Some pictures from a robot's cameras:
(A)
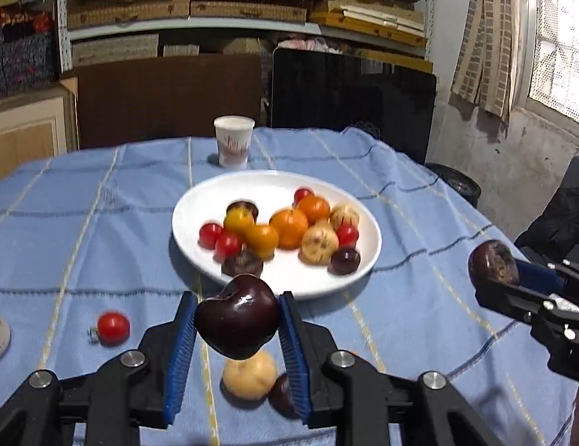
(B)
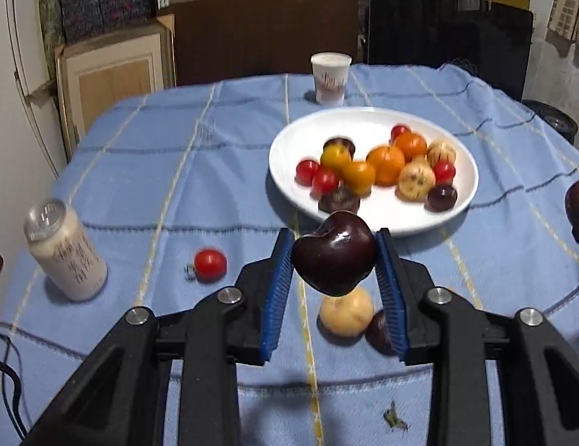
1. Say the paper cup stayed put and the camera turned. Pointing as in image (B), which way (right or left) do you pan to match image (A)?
Right.
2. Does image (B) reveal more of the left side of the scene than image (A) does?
Yes.
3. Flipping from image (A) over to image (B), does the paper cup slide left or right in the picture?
Right.
